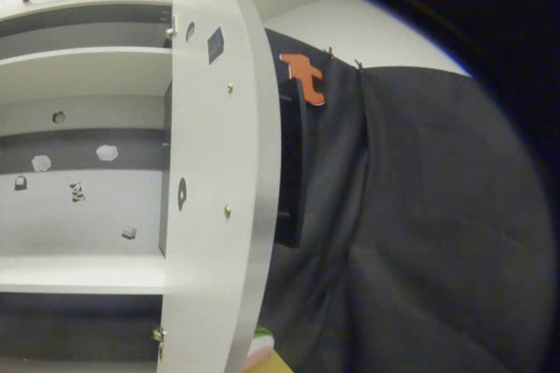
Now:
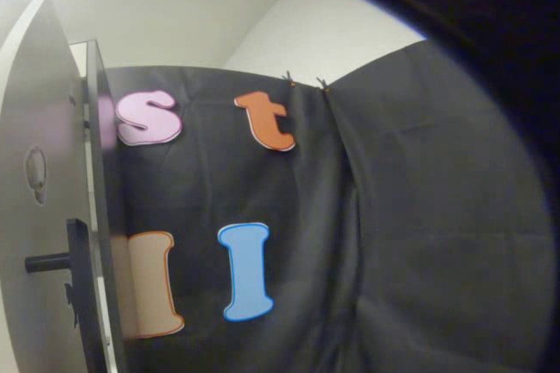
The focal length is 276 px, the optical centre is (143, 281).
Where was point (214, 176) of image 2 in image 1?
hidden
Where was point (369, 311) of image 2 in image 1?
[360, 258]
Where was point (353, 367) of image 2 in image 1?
[338, 306]
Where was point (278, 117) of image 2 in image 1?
[314, 78]
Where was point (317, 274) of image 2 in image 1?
[323, 213]
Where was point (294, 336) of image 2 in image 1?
[293, 264]
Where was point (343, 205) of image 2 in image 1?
[355, 163]
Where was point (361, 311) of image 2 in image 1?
[353, 256]
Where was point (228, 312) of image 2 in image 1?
hidden
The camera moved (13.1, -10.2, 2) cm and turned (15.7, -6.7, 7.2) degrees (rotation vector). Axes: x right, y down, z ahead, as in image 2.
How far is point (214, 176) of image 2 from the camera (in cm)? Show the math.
In image 1: hidden, so can't triangulate
Estimated depth: about 67.0 cm
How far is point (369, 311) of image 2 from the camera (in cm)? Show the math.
In image 1: (360, 258)
Lens distortion: too large to triangulate
Estimated depth: about 60.4 cm
